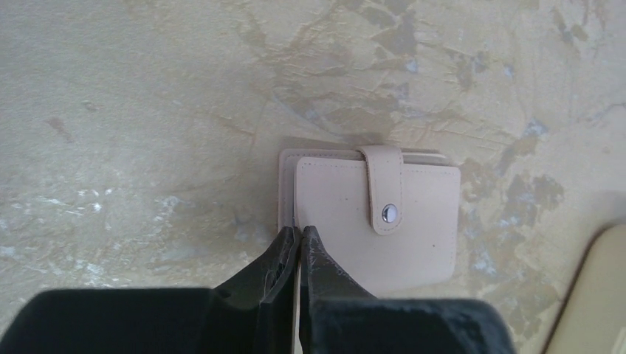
I need the actual distance from point <339, 106> to point <231, 158>, not the on-screen one. No need to be exact. Answer in a sentence.
The distance of point <339, 106> from point <231, 158> is about 63 mm.
Give me the depth of point <231, 158>. No need to be exact. Answer in a sentence.
In this image, the depth of point <231, 158> is roughly 155 mm.
Looking at this photo, what's the depth of point <591, 36>? No need to be exact. Answer in a sentence.
The z-distance from the camera to point <591, 36> is 230 mm.
Estimate the camera's range to point <339, 106>. No need to be exact. Answer in a sentence.
The range from the camera to point <339, 106> is 171 mm.
camera to point <79, 248> distance pls
No need to be exact. Answer in a sentence.
The distance from the camera to point <79, 248> is 138 mm.
Which of these is closer to the viewer: point <393, 188> or point <91, 337>? Answer in a sentence.
Between point <393, 188> and point <91, 337>, the one closer to the camera is point <91, 337>.
